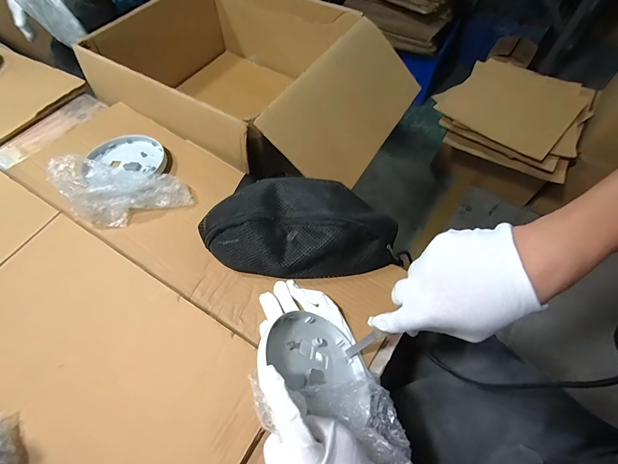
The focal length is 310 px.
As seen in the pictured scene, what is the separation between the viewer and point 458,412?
0.417 meters

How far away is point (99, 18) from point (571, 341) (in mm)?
1638

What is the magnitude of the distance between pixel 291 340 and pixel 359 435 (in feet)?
0.373

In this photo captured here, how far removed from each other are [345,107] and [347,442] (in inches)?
24.59

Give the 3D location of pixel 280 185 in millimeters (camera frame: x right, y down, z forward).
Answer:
(-41, -67, 441)

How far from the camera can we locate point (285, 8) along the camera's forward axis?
2.464 ft

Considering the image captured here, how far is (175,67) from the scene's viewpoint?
2.645 feet

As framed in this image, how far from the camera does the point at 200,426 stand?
33.5cm

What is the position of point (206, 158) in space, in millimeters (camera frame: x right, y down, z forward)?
(-190, -136, 566)

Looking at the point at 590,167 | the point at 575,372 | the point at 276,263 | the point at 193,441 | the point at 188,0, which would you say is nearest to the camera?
the point at 193,441

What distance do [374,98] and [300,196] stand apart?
0.403 meters

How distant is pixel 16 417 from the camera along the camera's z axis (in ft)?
1.100

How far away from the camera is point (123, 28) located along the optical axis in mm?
676

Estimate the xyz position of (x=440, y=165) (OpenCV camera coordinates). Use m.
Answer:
(0.580, -0.290, 1.349)

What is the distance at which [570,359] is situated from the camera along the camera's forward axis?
913mm

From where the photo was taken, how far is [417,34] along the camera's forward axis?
1.306 m

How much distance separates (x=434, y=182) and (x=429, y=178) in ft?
0.091

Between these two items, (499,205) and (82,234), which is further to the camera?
(499,205)

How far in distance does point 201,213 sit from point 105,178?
0.148 metres

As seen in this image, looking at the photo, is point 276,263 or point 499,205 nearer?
point 276,263

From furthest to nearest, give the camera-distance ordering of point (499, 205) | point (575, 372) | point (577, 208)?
1. point (499, 205)
2. point (575, 372)
3. point (577, 208)

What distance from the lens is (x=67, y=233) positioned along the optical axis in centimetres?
44.2
